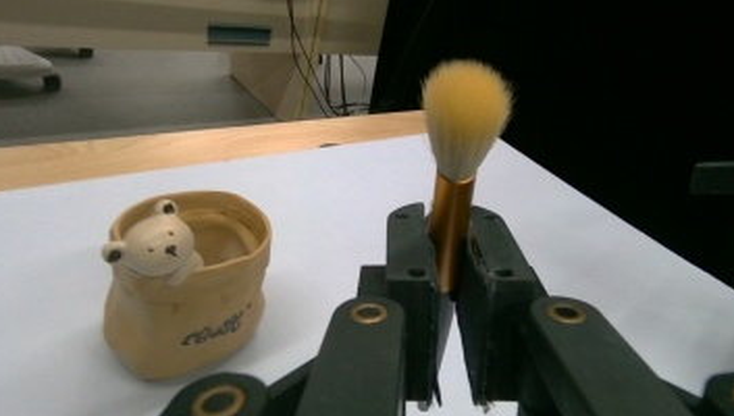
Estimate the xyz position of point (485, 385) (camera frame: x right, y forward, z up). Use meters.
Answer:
(0.022, 0.081, -0.033)

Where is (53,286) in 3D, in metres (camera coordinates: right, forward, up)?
(-0.188, 0.282, -0.047)

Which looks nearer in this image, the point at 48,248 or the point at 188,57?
the point at 48,248

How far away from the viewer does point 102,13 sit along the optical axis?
125.2 centimetres

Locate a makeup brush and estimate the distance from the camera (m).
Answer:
(456, 163), 0.080 m

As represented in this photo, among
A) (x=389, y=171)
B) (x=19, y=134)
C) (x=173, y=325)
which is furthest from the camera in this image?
(x=19, y=134)

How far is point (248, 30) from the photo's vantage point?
4.996 feet

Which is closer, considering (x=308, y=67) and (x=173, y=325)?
(x=173, y=325)

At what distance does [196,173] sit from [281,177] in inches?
2.95

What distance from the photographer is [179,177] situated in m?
0.398

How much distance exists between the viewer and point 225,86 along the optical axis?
2.060 m

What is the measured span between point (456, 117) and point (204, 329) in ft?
0.669

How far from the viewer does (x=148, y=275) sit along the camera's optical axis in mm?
200

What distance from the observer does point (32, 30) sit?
1.184 metres

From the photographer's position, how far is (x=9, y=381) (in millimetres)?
231

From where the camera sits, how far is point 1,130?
4.656 feet

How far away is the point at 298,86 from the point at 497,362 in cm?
181.1

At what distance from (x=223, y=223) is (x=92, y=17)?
1.269 metres
